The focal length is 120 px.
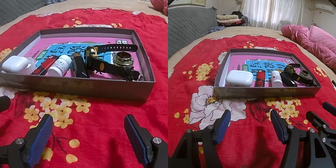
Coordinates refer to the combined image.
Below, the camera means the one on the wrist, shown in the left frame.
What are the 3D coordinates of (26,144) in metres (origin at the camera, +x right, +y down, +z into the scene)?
(-0.040, 0.041, 0.070)

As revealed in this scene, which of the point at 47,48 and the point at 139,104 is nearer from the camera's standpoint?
the point at 139,104

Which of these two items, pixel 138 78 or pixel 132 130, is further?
pixel 138 78

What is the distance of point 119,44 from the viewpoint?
0.839 ft

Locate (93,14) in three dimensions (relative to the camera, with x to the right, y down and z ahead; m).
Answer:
(0.039, -0.324, 0.505)

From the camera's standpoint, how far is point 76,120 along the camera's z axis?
0.535 feet

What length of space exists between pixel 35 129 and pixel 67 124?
0.075m

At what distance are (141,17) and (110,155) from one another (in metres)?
0.589

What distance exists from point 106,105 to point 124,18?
482 mm

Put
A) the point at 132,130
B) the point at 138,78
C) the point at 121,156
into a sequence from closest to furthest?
1. the point at 132,130
2. the point at 121,156
3. the point at 138,78

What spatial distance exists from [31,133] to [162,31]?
1.693ft

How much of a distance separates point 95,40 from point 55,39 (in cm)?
12.4

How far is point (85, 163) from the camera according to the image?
0.377 ft

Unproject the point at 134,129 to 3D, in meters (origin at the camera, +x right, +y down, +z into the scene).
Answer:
(0.040, 0.036, 0.088)

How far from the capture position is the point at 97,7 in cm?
73.7

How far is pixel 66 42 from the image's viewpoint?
1.085ft

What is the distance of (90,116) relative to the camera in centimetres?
16.5

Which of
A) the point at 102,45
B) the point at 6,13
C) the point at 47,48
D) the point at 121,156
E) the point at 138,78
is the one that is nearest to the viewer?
the point at 121,156

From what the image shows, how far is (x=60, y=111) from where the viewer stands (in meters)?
0.177

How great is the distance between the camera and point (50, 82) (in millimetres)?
184

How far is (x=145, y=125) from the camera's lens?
0.470 feet

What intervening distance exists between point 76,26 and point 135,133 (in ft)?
1.266

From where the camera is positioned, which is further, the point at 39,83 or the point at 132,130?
the point at 39,83
